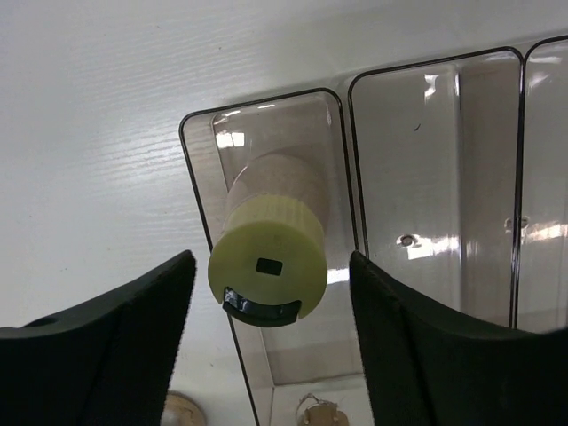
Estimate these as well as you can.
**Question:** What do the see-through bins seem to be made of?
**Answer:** They seem to be made of clear plastic.

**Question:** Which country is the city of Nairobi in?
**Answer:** Kenya

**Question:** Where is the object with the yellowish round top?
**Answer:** Between the two black gripper fingers

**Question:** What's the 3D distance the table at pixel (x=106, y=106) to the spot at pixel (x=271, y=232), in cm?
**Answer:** 16.3

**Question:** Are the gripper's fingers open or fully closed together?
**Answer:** Open, with a gap between them

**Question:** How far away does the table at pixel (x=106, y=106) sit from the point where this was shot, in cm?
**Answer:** 22.2

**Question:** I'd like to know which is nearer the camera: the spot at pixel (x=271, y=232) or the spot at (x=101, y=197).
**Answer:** spot at pixel (x=271, y=232)

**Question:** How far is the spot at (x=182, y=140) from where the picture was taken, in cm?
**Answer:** 22.8

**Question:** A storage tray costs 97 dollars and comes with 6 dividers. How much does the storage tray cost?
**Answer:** The storage tray costs 97 dollars.

